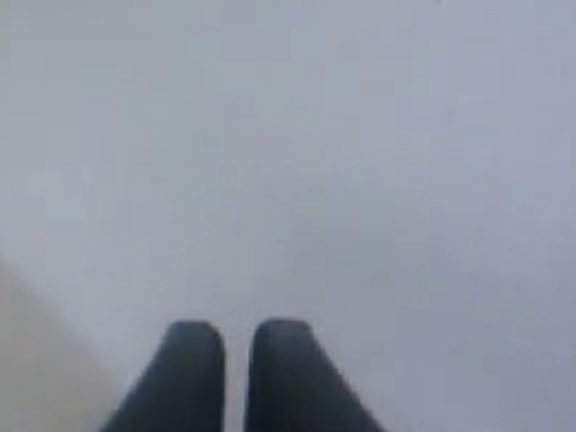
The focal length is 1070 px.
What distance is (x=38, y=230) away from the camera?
670 millimetres

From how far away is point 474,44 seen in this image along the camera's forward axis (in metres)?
0.49

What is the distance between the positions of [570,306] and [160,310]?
0.27 metres

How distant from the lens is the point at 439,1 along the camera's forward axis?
0.50 metres

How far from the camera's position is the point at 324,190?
0.58 metres

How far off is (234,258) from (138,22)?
0.15m

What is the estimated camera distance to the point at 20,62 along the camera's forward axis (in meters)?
0.63

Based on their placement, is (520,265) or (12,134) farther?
(12,134)

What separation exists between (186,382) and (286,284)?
516mm

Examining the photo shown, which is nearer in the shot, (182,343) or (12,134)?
(182,343)

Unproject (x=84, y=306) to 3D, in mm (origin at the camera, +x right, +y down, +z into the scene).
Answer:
(-131, 58, 691)

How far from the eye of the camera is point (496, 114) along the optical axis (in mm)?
505

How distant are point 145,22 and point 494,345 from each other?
267mm

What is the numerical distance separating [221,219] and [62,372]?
0.459 ft

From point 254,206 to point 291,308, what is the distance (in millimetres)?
64

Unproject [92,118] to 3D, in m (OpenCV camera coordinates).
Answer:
(-0.118, -0.059, 0.644)

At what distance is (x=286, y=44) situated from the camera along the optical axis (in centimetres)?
55.7

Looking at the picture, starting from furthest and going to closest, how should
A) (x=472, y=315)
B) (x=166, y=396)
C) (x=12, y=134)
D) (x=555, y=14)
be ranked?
(x=12, y=134)
(x=472, y=315)
(x=555, y=14)
(x=166, y=396)

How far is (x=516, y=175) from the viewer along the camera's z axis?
0.51 meters

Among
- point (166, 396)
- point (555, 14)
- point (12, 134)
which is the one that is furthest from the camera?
point (12, 134)

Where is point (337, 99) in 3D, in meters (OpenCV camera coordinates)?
(0.026, -0.062, 0.563)

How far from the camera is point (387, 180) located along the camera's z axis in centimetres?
57.2
